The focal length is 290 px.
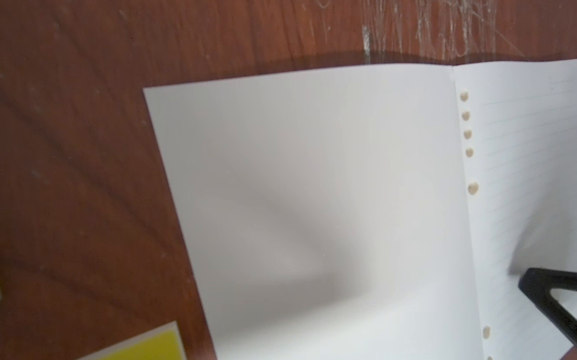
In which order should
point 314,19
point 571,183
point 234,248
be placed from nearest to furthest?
point 234,248 → point 314,19 → point 571,183

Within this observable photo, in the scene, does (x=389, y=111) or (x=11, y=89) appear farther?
(x=389, y=111)

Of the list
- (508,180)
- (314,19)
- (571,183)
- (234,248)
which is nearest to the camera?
(234,248)

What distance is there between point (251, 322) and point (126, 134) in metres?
0.074

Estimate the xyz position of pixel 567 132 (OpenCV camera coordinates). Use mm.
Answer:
(223, -35, 220)

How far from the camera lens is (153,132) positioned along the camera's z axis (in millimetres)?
102

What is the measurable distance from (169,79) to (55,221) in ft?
0.171

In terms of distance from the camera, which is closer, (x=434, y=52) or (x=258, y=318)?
(x=258, y=318)

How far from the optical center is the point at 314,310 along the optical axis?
4.74 inches

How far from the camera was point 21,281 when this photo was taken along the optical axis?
0.277ft

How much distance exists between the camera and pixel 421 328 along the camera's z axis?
0.473 ft

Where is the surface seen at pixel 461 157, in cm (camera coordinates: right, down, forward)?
(9.9, -1.2, 16.2)

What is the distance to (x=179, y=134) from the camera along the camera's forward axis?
105mm

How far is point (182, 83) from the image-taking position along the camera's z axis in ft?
0.348

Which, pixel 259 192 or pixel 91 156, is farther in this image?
pixel 259 192

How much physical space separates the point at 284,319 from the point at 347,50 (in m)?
0.112

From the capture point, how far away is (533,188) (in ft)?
0.638

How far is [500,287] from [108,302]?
0.213m

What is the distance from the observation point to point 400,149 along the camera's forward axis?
0.470 ft

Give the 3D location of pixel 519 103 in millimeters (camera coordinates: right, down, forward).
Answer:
(155, -48, 190)

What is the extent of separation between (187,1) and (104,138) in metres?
0.051

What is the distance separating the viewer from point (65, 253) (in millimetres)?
89
